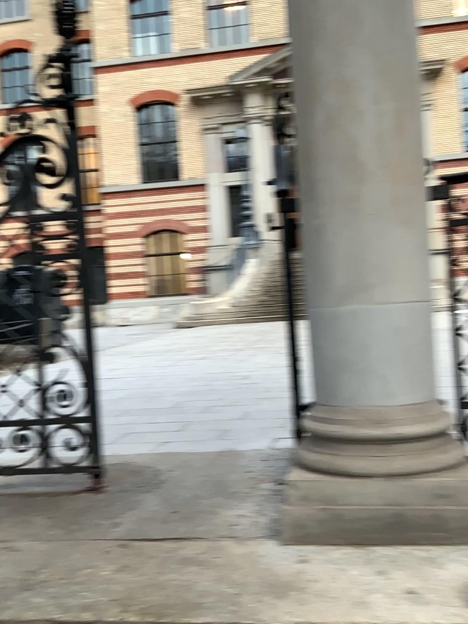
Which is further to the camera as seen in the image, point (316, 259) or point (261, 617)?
point (316, 259)

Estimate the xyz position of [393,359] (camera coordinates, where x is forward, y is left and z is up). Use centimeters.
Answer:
(196, -46, -14)

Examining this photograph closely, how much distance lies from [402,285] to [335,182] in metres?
0.36

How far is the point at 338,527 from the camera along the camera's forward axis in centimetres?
188

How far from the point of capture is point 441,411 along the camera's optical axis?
78.0 inches

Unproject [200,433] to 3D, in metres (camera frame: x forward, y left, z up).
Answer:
(3.76, 0.18, -0.66)

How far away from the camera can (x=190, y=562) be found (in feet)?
6.01

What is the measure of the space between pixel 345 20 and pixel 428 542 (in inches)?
57.9

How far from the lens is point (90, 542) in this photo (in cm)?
204

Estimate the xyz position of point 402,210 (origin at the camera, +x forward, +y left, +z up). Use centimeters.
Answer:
(197, -49, 29)

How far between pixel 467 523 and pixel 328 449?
42cm

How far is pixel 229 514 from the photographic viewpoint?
2234 millimetres

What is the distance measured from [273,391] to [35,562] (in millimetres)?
2907

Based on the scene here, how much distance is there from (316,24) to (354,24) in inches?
4.4

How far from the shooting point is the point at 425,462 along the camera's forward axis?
191 cm

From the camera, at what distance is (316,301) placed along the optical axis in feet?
6.65

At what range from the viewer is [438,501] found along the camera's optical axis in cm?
186

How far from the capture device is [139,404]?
460 cm

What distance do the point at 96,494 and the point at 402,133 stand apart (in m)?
1.68
